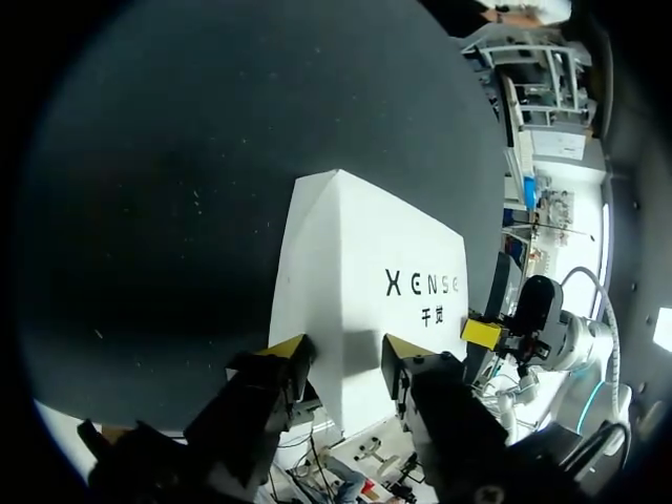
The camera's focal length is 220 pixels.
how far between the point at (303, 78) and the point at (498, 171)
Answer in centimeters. ~60.8 centimeters
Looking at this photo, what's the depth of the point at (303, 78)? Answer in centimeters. ~11.9 centimeters
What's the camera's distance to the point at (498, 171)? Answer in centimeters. ~48.8 centimeters
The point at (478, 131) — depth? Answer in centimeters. ~35.5 centimeters
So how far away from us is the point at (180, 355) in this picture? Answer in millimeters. ~100 millimeters
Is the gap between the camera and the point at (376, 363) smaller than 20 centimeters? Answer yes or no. yes
